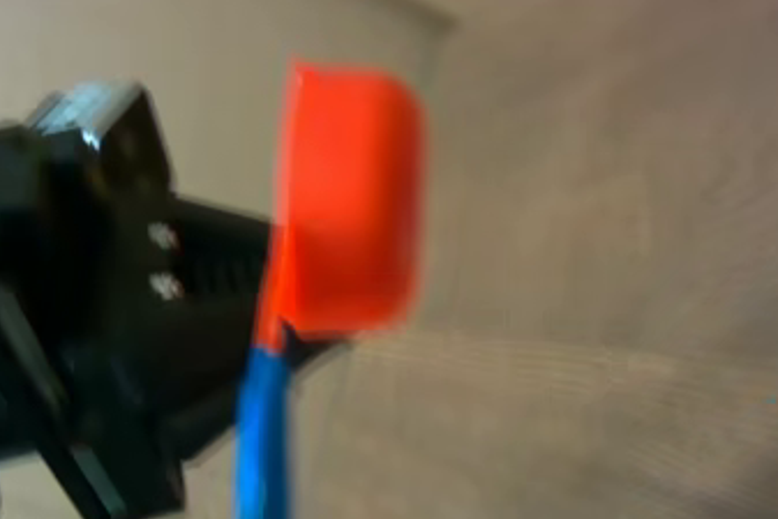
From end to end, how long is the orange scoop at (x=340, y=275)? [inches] Around 2.3 inches.
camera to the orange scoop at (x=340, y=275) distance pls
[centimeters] Around 15.8 centimeters.
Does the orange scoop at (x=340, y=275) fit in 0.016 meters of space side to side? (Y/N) N.
